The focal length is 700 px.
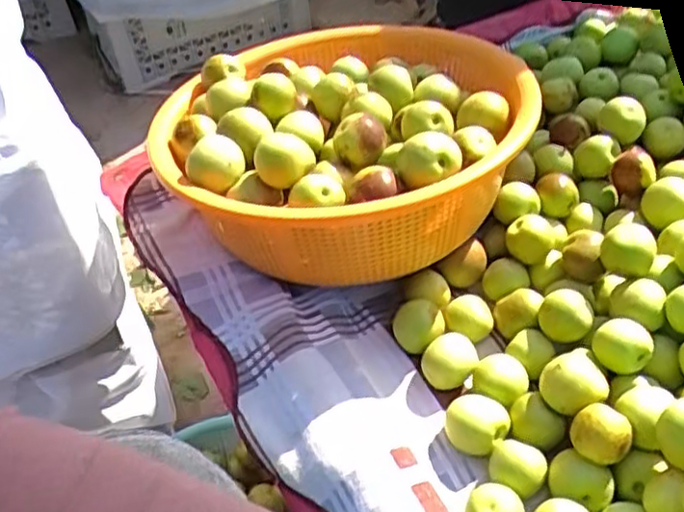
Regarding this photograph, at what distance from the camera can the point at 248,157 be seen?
444 mm

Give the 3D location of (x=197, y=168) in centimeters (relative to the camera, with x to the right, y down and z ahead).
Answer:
(-9.0, -5.4, 43.8)

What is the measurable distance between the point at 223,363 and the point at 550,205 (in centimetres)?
25.7

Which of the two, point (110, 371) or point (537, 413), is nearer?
point (537, 413)

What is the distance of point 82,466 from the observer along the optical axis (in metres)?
0.26

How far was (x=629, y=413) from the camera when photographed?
0.38 m

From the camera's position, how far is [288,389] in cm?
42.8

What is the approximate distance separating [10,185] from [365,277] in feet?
0.88

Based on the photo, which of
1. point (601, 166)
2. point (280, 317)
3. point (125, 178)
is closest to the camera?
point (280, 317)

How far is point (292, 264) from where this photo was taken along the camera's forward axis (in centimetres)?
45.3

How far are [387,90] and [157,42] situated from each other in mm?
924

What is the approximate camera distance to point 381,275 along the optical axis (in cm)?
46.4

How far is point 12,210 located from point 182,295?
16.5 centimetres

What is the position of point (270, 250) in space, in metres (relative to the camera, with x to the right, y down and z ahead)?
(-0.046, -0.003, 0.447)

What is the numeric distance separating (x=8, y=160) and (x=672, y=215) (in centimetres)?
48.2

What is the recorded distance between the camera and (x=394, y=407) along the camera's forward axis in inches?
17.14

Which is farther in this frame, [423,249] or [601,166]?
[601,166]

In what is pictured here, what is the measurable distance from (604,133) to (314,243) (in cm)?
25.7

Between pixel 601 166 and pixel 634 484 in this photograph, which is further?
pixel 601 166

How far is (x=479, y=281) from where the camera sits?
51.0 centimetres

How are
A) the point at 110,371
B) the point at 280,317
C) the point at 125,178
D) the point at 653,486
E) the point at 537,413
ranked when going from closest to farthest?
the point at 653,486 → the point at 537,413 → the point at 280,317 → the point at 125,178 → the point at 110,371

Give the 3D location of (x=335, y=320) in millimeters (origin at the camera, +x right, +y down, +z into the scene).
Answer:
(-4, 44, 478)

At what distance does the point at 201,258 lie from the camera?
0.51 m
